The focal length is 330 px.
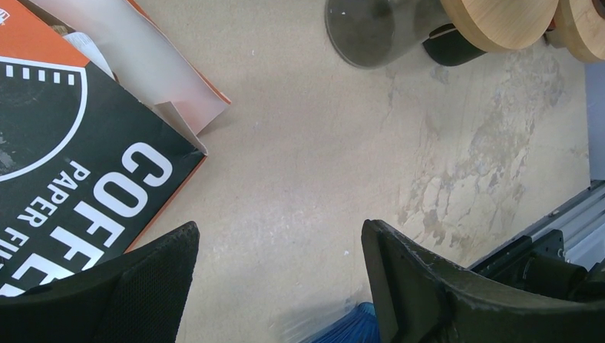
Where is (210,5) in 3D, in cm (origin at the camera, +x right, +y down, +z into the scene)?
(-7.0, -12.6, 25.0)

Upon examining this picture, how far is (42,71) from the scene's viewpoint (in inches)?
6.35

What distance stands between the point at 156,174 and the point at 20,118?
0.07 metres

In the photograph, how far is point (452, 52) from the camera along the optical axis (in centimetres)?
35.2

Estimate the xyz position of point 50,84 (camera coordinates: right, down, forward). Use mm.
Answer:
(-126, -43, 163)

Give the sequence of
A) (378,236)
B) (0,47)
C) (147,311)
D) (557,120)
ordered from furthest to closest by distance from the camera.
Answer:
1. (557,120)
2. (0,47)
3. (378,236)
4. (147,311)

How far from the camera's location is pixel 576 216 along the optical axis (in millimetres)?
551

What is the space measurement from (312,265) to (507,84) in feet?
1.18

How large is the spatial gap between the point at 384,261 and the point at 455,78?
34.4 cm

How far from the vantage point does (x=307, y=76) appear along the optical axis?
293 millimetres

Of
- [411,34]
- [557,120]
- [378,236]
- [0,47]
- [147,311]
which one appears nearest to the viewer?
[147,311]

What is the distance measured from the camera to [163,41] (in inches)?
7.75

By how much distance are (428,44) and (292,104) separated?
18.0cm

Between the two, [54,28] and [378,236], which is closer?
[378,236]

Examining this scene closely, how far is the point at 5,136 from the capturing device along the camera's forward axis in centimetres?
15.7

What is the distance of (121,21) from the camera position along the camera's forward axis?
193 mm

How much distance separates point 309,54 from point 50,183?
0.21 meters

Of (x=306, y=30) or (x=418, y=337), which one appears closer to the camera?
(x=418, y=337)

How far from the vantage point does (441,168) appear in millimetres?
387

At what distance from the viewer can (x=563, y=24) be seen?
0.762ft

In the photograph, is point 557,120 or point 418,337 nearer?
point 418,337

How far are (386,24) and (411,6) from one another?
5.1 cm

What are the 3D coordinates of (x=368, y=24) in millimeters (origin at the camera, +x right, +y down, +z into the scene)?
(63, -140, 313)
